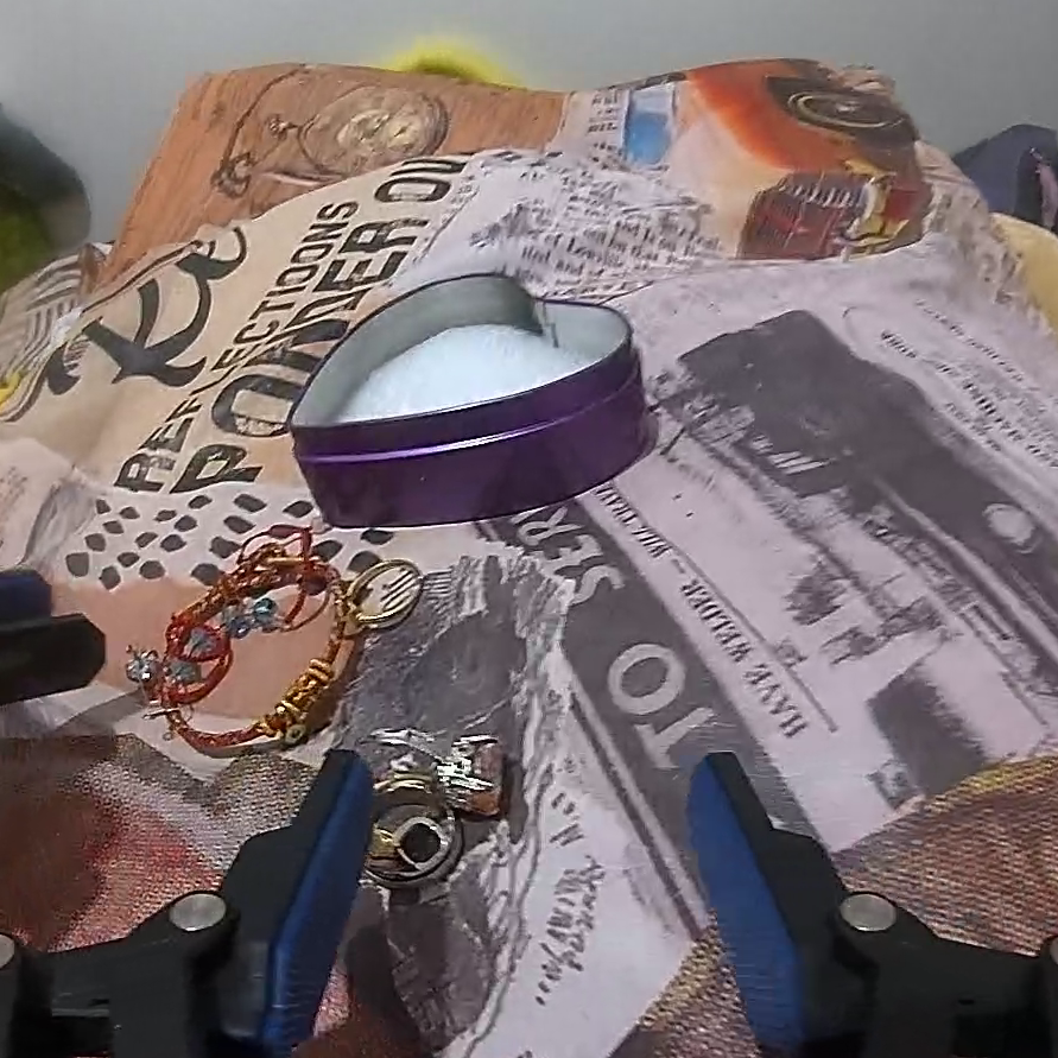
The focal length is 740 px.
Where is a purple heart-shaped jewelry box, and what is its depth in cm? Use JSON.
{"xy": [543, 445], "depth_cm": 19.0}
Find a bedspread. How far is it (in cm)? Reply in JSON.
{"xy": [984, 644], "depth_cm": 13.4}
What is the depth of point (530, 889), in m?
0.129
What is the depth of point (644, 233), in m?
0.315
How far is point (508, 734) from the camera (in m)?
0.153
